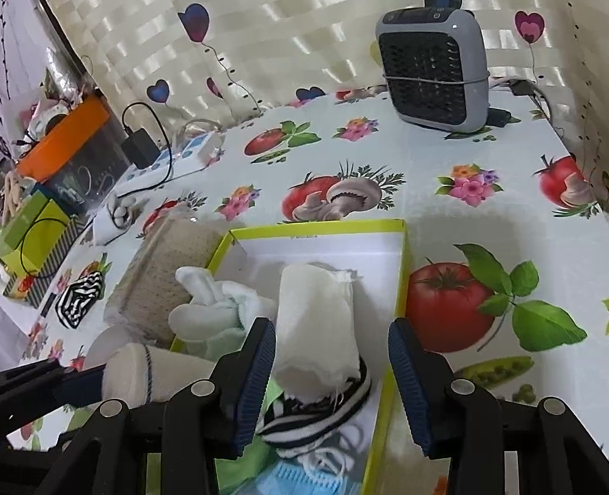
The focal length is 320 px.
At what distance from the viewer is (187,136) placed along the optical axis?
20.30 inches

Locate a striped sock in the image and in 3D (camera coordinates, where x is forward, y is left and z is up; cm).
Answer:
(316, 417), at (14.1, -0.4, -8.4)

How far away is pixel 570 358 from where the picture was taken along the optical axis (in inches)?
5.01

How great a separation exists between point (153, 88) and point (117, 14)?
17.1cm

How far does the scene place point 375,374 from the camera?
17.3 cm

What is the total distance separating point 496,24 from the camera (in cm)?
28.8

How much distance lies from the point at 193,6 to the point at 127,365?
476 mm

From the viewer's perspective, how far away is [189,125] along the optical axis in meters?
0.558

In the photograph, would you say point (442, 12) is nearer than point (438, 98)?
Yes

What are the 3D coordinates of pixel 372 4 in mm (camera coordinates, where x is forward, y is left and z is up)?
(326, -83, 322)

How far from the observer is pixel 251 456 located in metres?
0.143

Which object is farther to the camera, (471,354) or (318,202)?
(318,202)

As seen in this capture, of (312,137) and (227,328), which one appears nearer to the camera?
(227,328)

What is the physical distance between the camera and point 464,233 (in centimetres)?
21.6

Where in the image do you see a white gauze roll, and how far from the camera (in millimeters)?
[317,324], 167 millimeters

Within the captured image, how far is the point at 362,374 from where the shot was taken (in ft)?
0.522

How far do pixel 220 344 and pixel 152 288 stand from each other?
7.4cm

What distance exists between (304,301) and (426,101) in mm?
242

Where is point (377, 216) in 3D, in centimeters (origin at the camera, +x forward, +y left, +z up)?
(26.2, -6.1, 2.6)
